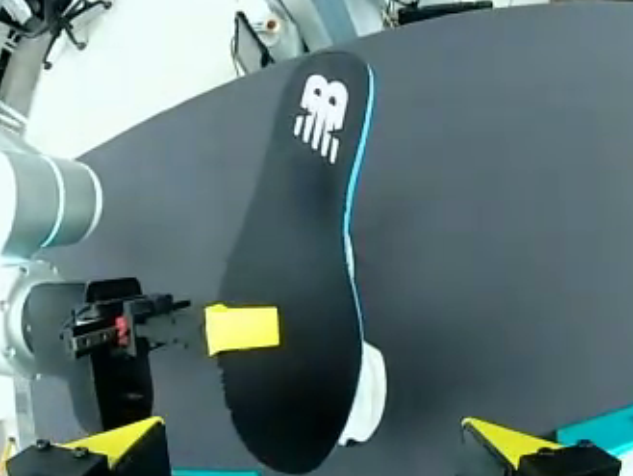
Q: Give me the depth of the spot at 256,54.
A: 115.0 cm
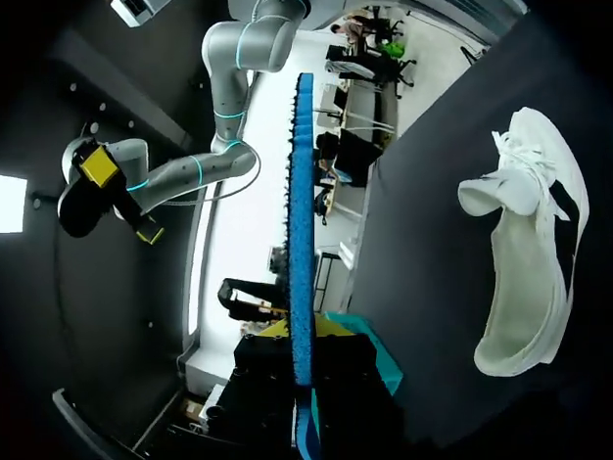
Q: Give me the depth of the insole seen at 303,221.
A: 5.1 cm
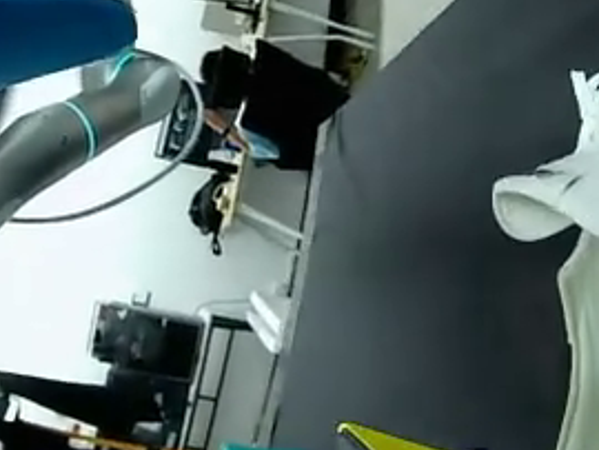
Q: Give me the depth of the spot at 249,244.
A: 322.9 cm
